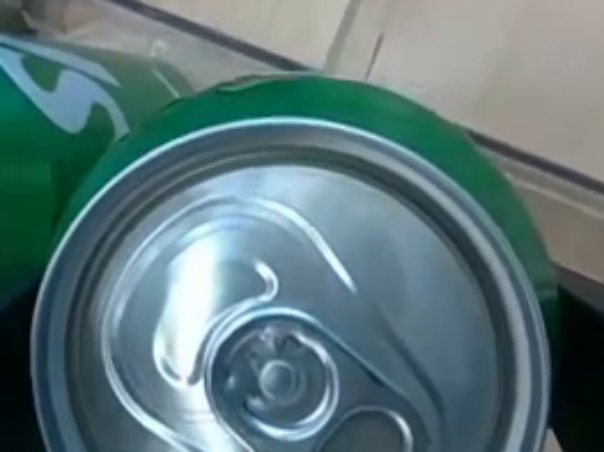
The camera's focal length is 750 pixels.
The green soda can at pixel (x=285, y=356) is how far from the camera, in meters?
Approx. 0.09 meters.
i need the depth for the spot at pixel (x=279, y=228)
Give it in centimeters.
Approx. 9 centimeters.
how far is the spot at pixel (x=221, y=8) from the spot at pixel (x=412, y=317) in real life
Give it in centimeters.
Approx. 17 centimeters.
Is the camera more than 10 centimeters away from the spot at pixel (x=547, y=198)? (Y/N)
Y.
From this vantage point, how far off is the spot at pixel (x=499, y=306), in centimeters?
Approx. 9 centimeters.
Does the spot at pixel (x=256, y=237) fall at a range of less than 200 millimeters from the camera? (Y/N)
Y.
